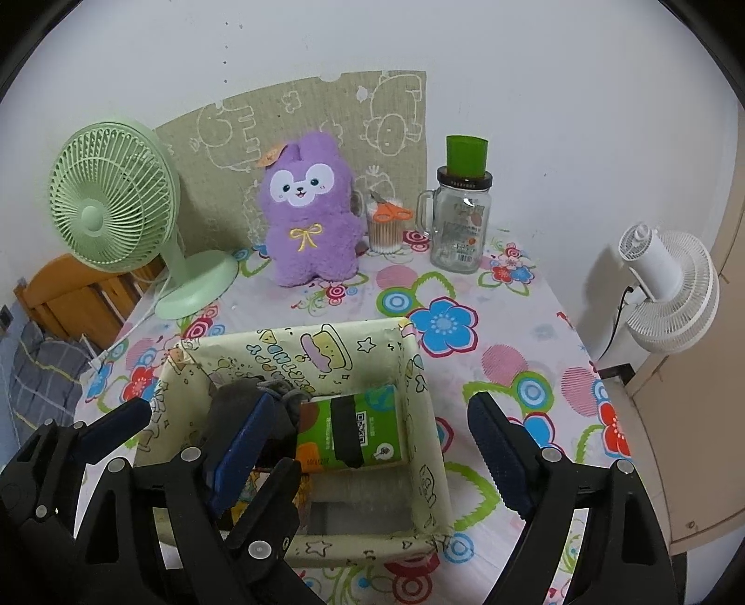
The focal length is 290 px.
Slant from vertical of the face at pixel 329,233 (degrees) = 27
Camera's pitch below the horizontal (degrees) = 42
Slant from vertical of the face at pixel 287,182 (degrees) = 45
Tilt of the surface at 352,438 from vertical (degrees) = 76
